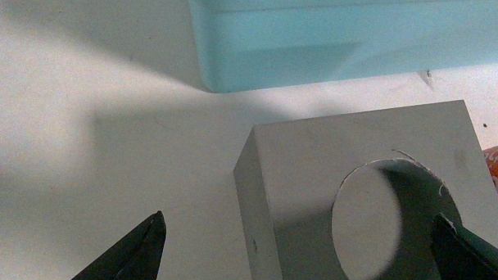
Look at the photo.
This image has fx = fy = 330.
How far ahead of your fingertips is the blue box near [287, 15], counting only the way the gripper faces?
[a] 5.6 centimetres
[b] 9.5 centimetres
[a] 5.6 centimetres
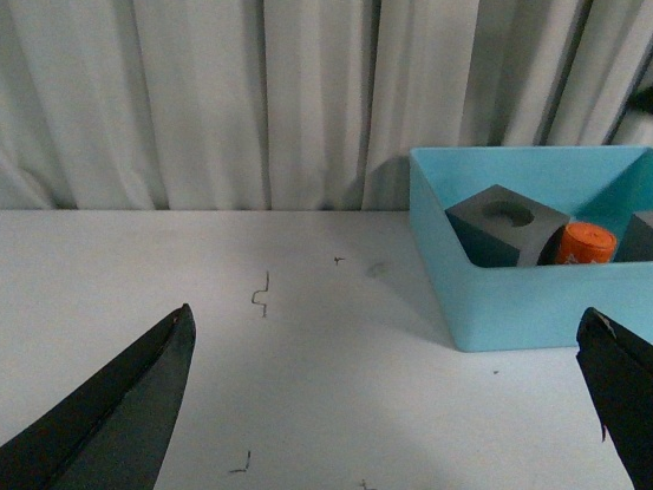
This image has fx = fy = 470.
How far ahead of your fingertips is the orange cylinder, counting only the way the gripper faces?
[a] 60.9 centimetres
[b] 28.9 centimetres
[b] 28.9 centimetres
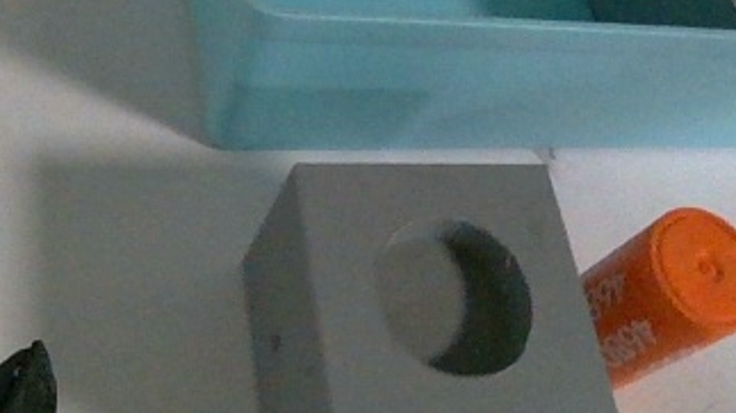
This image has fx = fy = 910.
How far ahead of your fingertips is the orange cylinder, counting only the way the gripper faces?
[a] 15.8 centimetres
[b] 34.2 centimetres
[a] 15.8 centimetres
